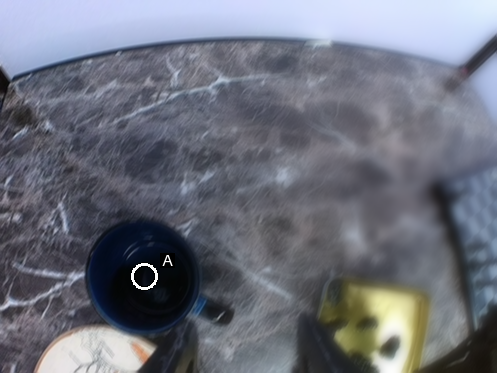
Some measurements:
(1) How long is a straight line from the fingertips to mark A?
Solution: 0.193 m
